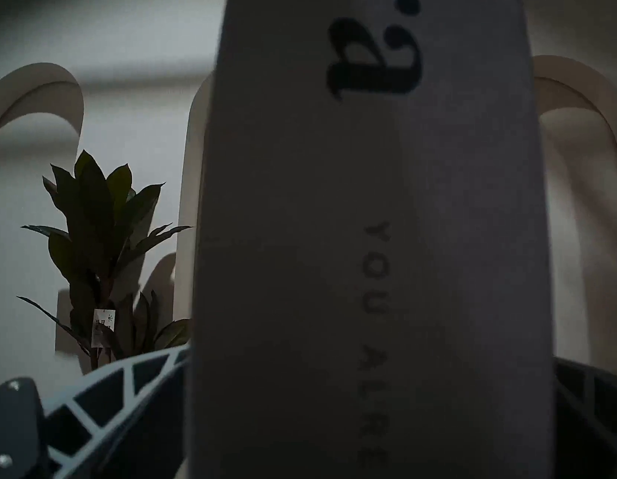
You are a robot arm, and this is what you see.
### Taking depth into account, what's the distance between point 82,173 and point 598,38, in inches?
Roughly 93.4 inches in a straight line.

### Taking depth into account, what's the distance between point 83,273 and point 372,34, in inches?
Roughly 54.2 inches in a straight line.

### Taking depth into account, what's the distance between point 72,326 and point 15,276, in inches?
Roughly 26.5 inches in a straight line.

